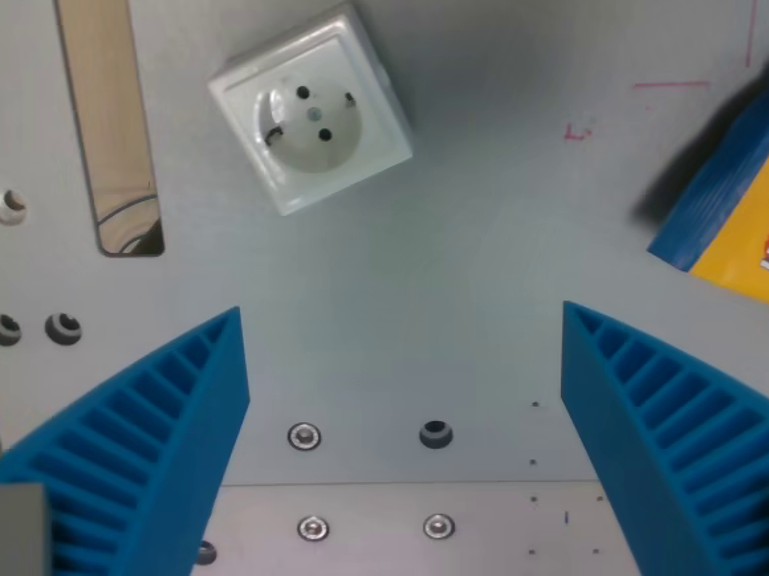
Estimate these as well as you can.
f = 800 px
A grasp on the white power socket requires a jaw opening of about 6.3 cm.
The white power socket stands 5.1 cm high.
